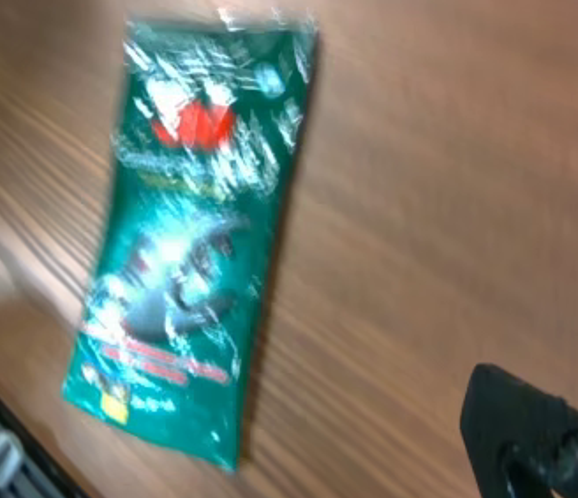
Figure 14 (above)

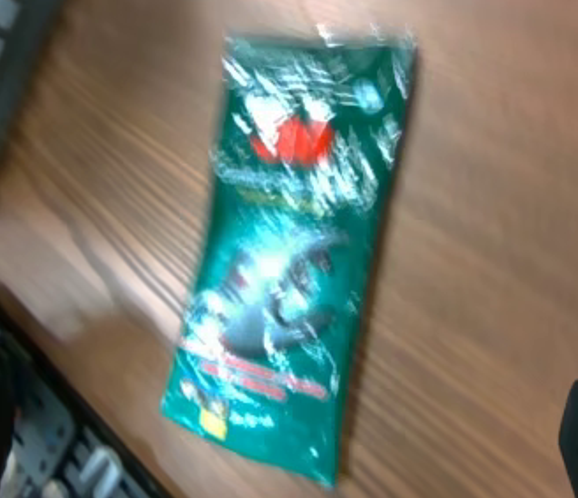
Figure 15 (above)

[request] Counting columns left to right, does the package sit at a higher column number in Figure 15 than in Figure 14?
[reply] yes
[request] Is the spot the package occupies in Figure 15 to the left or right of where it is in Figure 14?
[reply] right
